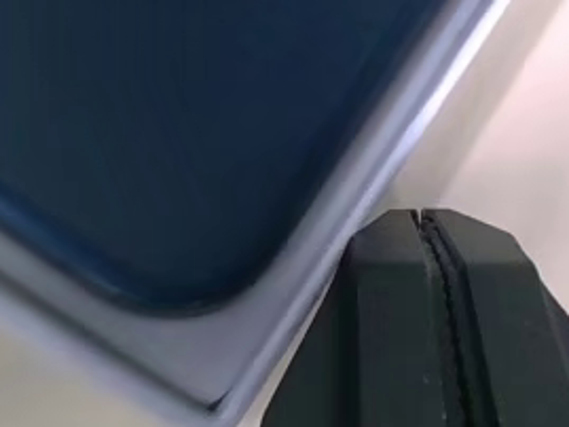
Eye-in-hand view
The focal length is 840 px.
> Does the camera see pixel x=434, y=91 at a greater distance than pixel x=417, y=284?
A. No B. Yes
B. Yes
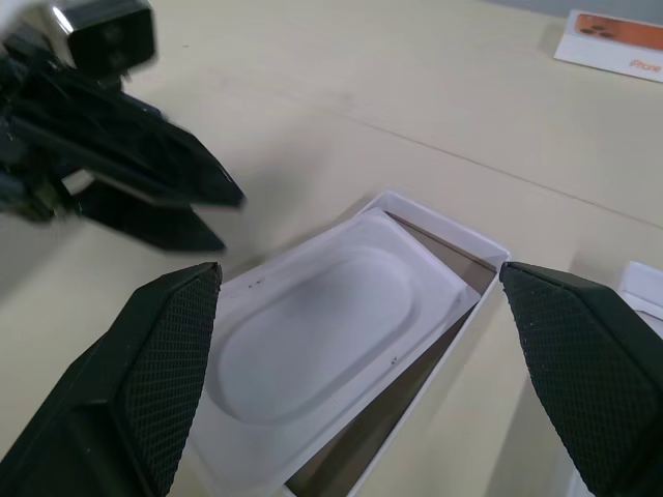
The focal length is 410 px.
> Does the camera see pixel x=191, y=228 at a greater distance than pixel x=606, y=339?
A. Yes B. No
A. Yes
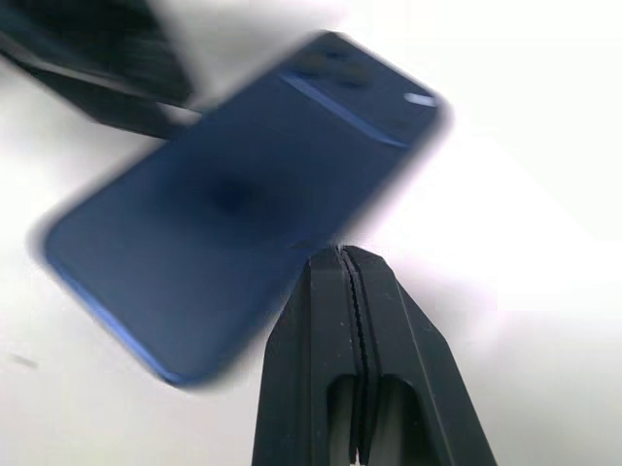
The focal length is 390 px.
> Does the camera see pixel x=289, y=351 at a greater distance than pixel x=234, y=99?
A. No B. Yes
A. No
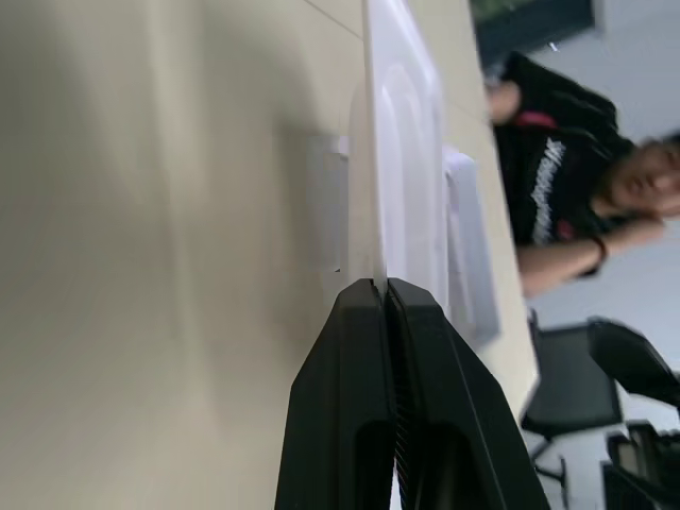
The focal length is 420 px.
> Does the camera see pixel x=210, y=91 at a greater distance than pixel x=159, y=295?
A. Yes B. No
A. Yes
